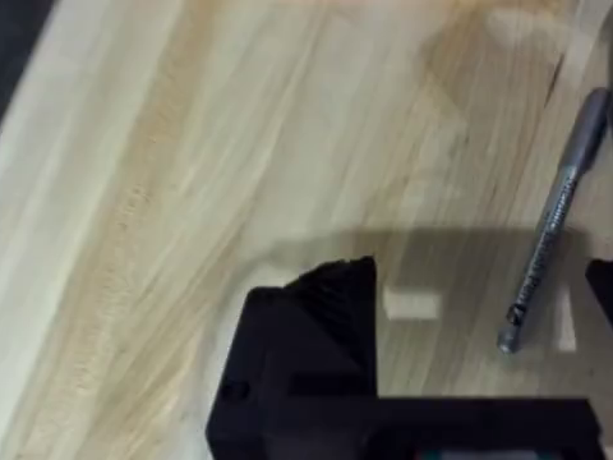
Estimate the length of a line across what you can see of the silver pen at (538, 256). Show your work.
Physical span: about 14.5 cm
Opposite edges: (502, 351), (605, 87)
Apparent span = sqrt((605 - 502)^2 + (351 - 87)^2) = 283 px
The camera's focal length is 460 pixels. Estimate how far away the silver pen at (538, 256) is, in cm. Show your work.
Distance from the camera = focal length * physical span / apparent span = 460 * 14.5 / 283 = 23.6 cm
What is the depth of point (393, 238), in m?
0.250
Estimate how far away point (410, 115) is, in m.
0.259
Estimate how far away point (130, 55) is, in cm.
29.0
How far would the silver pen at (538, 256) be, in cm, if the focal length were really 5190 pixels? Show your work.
Distance from the camera = focal length * physical span / apparent span = 5190 * 14.5 / 283 = 265.9 cm
